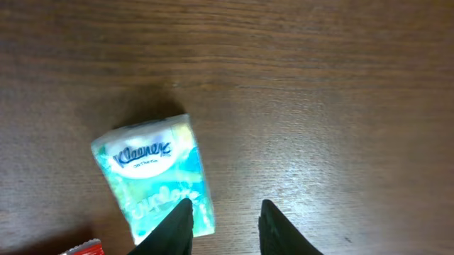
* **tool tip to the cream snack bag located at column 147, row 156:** 2 inches.
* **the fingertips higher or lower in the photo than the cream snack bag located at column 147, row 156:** Lower.
